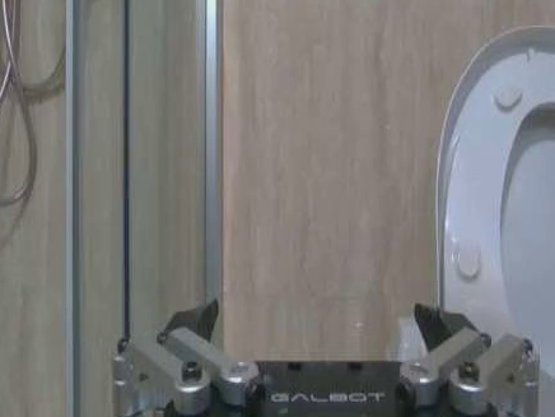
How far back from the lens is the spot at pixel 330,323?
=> I'd estimate 892 millimetres.
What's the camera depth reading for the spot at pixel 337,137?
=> It's roughly 902 millimetres from the lens.
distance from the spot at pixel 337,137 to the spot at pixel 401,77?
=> approx 170 millimetres
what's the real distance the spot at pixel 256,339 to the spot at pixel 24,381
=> It's about 548 millimetres.
